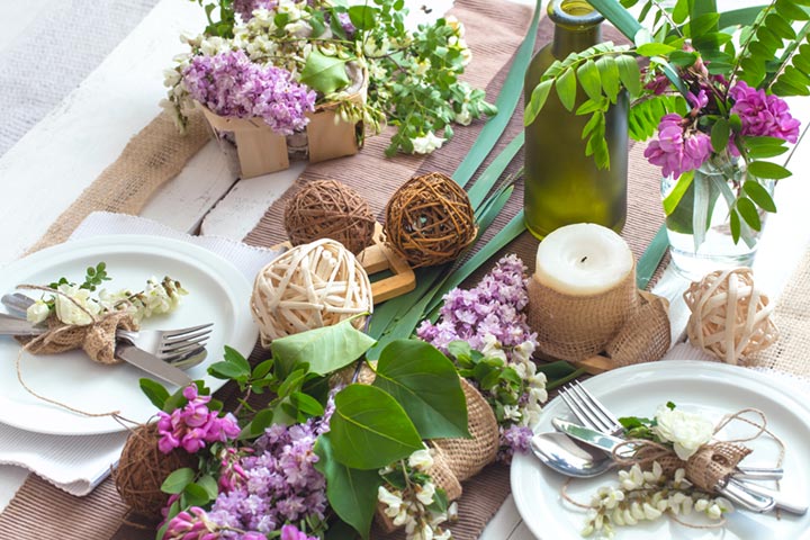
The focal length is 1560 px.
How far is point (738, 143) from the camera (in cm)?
112.0
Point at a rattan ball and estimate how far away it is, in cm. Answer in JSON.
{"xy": [309, 290], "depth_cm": 116.2}
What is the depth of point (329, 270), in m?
1.181
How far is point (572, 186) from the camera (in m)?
1.271
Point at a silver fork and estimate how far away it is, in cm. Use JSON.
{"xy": [613, 426], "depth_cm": 112.7}
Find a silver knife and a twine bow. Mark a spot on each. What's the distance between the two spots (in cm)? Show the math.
Silver knife: pixel (725, 488), depth ≈ 107.7 cm
Twine bow: pixel (703, 458), depth ≈ 107.7 cm
Gap in the image plane ≈ 2.6 cm
Depth gap = 107.7 - 107.7 = 0.0 cm
Total distance = √(gap in the image plane² + depth gap²) = √(2.6² + 0.0²) = 2.6 cm
